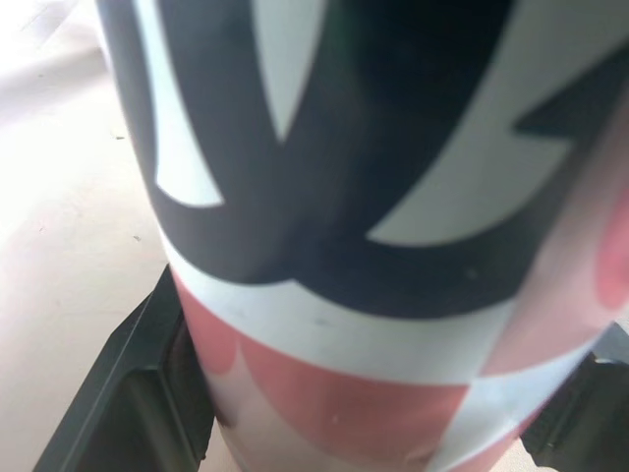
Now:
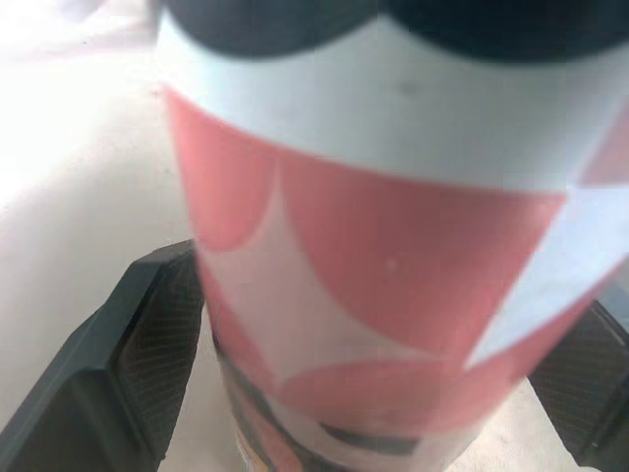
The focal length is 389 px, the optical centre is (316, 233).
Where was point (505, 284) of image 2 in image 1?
[438, 439]
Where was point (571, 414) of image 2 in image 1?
on the gripper
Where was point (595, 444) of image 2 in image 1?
on the gripper
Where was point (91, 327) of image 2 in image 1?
on the gripper
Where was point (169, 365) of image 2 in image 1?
on the gripper
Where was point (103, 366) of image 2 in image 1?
on the gripper
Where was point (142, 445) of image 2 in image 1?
on the gripper
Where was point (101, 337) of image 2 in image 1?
on the gripper
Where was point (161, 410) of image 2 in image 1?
on the gripper
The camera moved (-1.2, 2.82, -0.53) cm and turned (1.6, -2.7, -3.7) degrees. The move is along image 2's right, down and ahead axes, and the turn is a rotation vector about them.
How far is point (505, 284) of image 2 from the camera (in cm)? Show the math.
Same point in image 1: (438, 439)
Lens distortion: small
Without the rotation = (438, 439) rotated by (-1.6, 2.7, 3.7) degrees = (446, 465)
Shift in y = 465 - 284 = 181 px
Pixels from centre = 465 - 233 = 232 px
Depth = (focal length * move down - pixels from centre * move ahead) / shift = (389 * 2.82 - 232 * (-0.53)) / 181 = (1096.98 - (-122.96)) / 181 = 1219.94 / 181 = 6.7 cm
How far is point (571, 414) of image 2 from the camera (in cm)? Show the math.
Same point in image 1: it moves with the camera, so can't triangulate
Estimated depth ~ 6.6 cm
